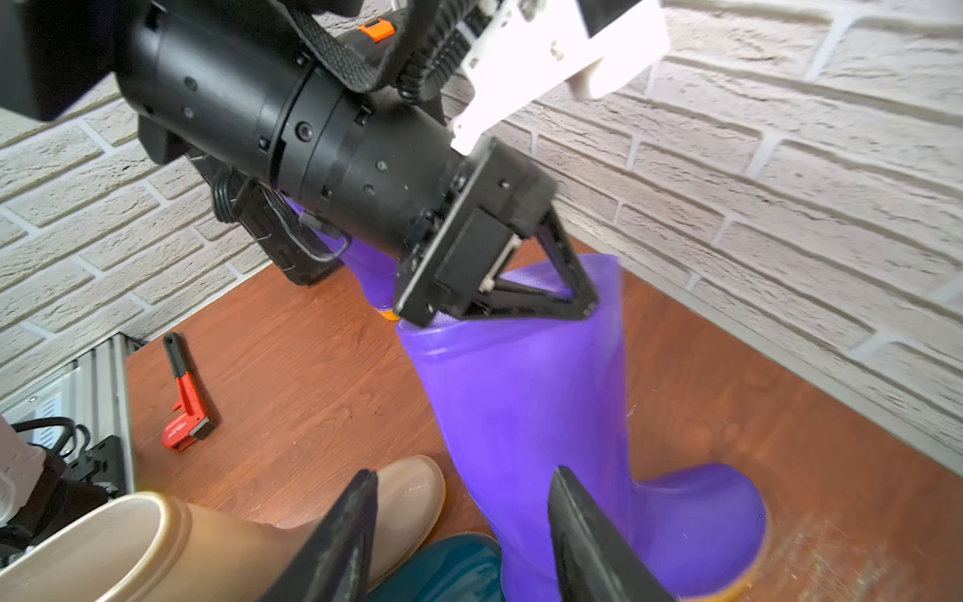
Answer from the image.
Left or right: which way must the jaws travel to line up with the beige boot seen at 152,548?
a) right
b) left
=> b
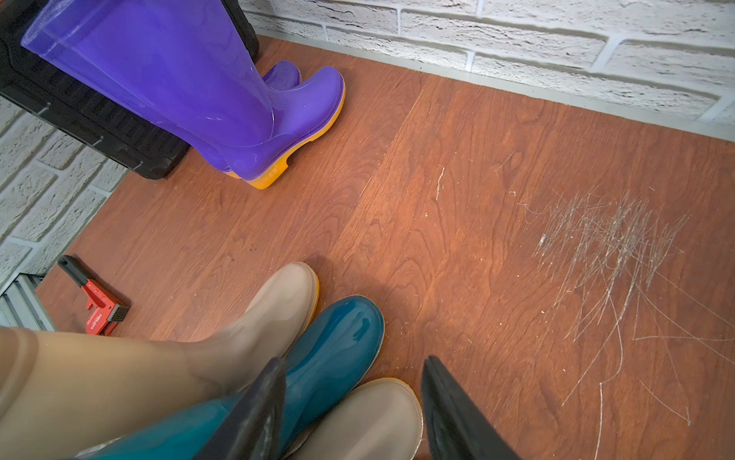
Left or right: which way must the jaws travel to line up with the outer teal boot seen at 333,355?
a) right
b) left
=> b
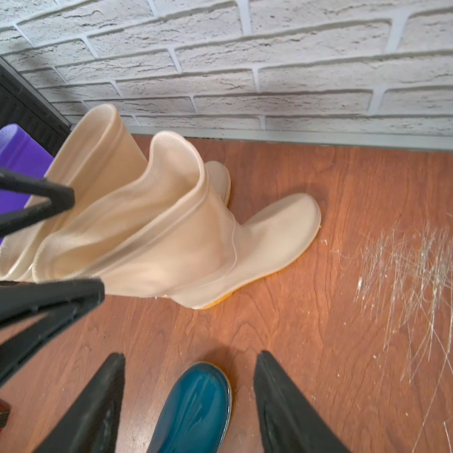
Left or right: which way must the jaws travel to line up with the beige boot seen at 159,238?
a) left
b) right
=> a
